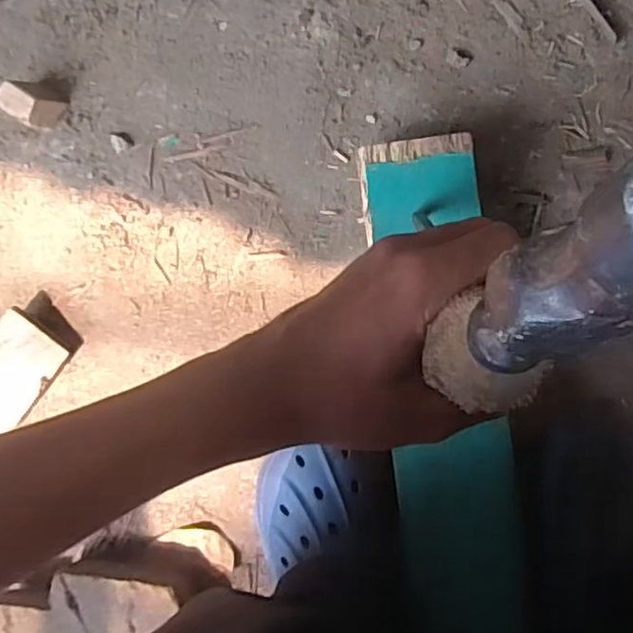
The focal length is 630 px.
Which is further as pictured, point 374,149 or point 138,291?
point 138,291

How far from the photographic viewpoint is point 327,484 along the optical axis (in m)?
0.505

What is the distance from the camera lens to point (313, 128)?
0.556 meters

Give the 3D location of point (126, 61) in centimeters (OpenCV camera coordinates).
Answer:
(-16.7, -23.3, 58.7)

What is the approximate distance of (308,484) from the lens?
1.679ft

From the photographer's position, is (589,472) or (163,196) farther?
(163,196)

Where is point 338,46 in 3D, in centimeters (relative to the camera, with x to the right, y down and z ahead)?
(2.1, -24.3, 55.1)

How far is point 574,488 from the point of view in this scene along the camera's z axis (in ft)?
1.552

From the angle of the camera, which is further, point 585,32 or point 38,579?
point 38,579

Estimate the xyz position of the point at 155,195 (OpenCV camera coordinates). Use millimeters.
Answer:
(-139, -111, 588)

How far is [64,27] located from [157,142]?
0.142 metres

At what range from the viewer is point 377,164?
49.3 centimetres

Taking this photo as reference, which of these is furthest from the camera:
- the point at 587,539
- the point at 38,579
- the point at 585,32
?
the point at 38,579

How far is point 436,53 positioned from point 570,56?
0.118 metres

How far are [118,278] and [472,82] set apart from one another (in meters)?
0.360

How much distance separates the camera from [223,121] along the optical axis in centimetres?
57.1

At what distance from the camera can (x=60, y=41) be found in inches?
23.70

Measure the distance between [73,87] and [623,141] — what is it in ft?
1.619

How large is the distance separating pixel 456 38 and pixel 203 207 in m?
0.272

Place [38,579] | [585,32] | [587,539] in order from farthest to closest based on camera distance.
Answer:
[38,579], [585,32], [587,539]

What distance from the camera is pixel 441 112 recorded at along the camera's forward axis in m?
0.531

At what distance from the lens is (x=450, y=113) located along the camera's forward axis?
530mm

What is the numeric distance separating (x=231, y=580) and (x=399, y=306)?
0.430 m
